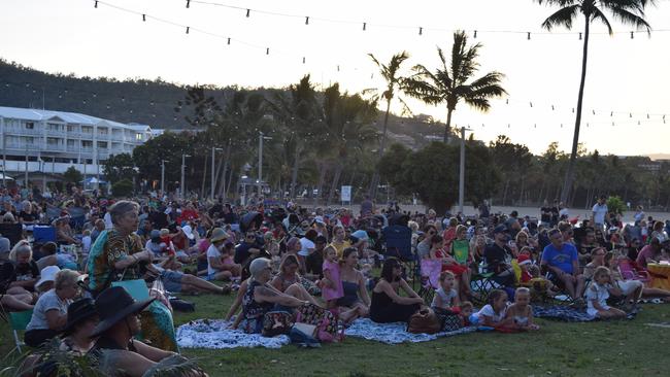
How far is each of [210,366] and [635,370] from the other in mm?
4205

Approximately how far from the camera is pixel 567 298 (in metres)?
14.5

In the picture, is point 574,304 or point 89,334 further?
point 574,304

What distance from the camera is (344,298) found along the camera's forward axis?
11.6 meters

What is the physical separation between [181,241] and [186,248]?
0.22 metres

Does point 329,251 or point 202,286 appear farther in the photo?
point 202,286

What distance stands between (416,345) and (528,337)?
5.16ft

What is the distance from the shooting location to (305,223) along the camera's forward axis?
2141 centimetres

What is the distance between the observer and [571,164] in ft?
109

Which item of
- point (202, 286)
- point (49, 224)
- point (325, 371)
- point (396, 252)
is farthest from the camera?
point (49, 224)

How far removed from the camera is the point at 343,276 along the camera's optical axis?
1157 cm

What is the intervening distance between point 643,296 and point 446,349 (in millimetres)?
6326

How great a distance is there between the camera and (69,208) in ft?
85.1

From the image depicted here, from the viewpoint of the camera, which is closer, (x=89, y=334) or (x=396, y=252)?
(x=89, y=334)

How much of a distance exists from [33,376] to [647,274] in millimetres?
14029

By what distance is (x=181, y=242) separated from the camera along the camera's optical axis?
21.0m

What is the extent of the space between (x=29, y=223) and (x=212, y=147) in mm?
48352

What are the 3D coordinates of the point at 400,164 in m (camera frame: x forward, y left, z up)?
(44.81, -3.39, 1.25)

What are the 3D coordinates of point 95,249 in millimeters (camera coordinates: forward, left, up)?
(6488, 1797, -460)

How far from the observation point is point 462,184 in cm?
3341

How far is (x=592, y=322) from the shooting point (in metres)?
12.1

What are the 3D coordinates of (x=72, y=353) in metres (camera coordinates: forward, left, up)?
(3.61, 1.10, -0.69)

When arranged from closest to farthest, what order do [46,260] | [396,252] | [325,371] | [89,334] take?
[89,334]
[325,371]
[46,260]
[396,252]
